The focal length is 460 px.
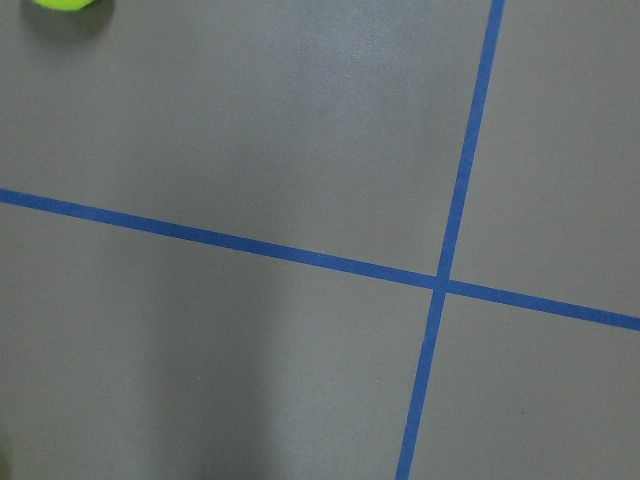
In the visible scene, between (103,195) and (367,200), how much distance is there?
199mm

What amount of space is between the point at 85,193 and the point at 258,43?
0.569 ft

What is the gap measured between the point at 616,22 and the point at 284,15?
10.34 inches

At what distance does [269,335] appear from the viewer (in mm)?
351

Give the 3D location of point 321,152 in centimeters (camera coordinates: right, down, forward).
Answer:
(0.1, -6.6, 35.4)

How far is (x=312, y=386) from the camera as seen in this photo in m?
0.35

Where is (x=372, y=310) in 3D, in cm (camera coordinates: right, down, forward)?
(4.0, 5.5, 35.4)

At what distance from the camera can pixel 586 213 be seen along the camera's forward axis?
0.36 meters

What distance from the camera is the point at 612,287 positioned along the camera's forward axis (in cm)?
36.1

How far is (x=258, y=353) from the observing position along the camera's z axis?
35.0 cm

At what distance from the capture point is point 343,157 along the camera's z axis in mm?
354

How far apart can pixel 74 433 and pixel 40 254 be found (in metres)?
0.14

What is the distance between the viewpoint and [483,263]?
14.06 inches

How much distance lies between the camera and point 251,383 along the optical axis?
0.35 meters

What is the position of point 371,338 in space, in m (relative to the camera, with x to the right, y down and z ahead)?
(0.039, 0.077, 0.353)

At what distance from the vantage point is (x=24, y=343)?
343 millimetres

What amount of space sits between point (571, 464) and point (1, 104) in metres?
0.52

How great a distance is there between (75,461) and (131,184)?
212mm
